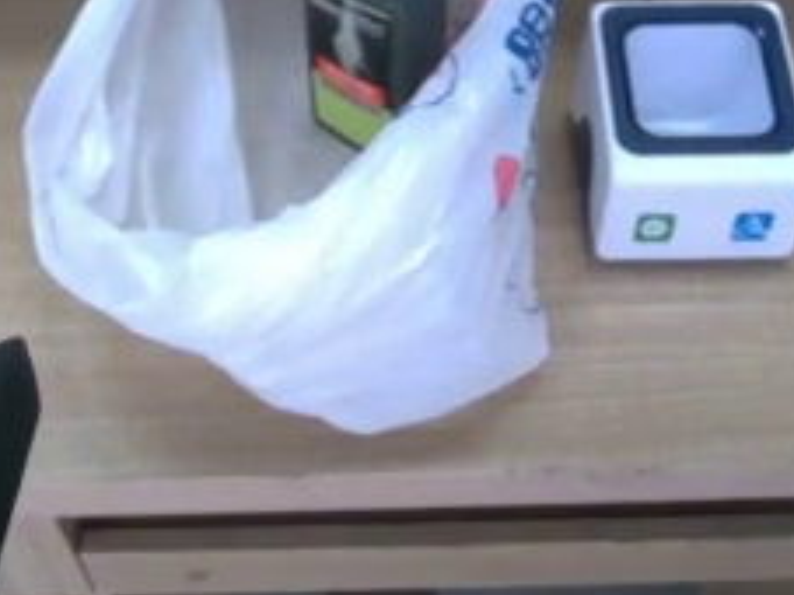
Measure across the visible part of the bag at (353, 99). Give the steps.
Actual size ≈ 22.3 cm
Edge pixels: (41, 87), (534, 106)
Size in pixels = √((534 - 41)² + (106 - 87)²) = 493 px
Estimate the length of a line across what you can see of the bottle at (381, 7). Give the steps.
Actual size ≈ 6.3 cm
Edge pixels: (306, 7), (442, 7)
Size in pixels = 442 - 306 = 136 px
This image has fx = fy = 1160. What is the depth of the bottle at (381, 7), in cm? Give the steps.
Distance from the camera = focal length × actual size / size in pixels = 1160 × 6.3 / 136 = 53.7 cm
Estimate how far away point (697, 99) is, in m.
0.522
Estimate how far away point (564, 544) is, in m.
0.556
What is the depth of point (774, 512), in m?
0.554
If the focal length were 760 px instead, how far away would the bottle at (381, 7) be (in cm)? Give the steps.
Distance from the camera = focal length × actual size / size in pixels = 760 × 6.3 / 136 = 35.2 cm
